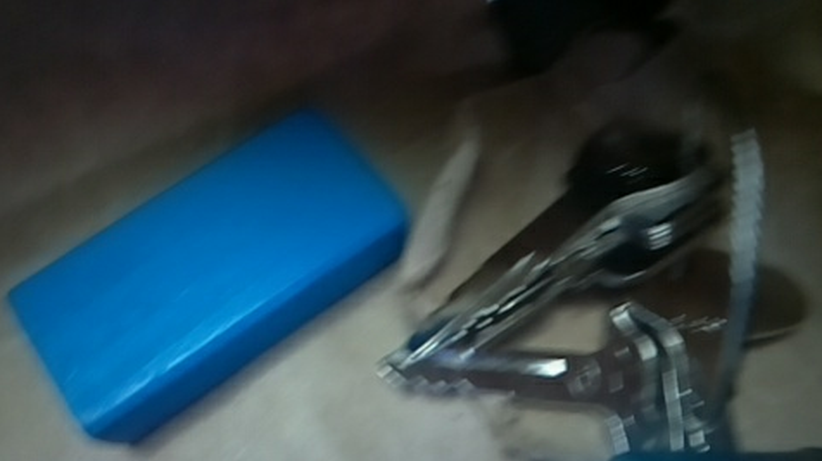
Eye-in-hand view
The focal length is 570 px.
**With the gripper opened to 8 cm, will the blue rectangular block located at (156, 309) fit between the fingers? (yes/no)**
Yes

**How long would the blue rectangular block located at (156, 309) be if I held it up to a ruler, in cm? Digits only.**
6.0

